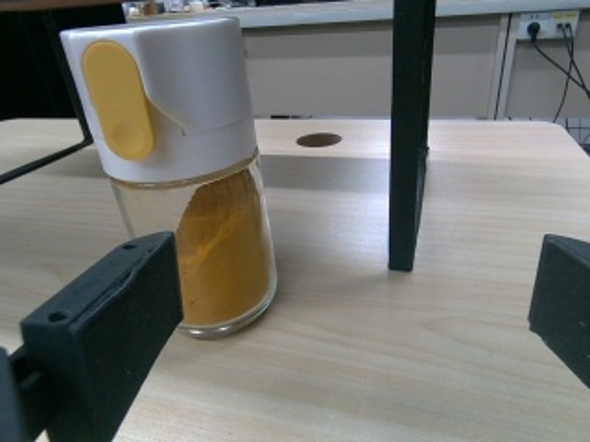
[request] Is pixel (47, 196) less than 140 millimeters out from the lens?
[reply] no
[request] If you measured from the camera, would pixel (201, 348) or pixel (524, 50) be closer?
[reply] Pixel (201, 348) is nearer the lens.
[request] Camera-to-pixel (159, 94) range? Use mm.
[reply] 70 millimeters.
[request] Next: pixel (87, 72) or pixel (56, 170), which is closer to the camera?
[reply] It's pixel (87, 72).
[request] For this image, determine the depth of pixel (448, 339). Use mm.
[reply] Its depth is about 101 millimeters.
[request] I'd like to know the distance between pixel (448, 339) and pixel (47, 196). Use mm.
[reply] Approximately 214 millimeters.
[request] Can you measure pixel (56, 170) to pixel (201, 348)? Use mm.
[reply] I'd say 210 millimeters.
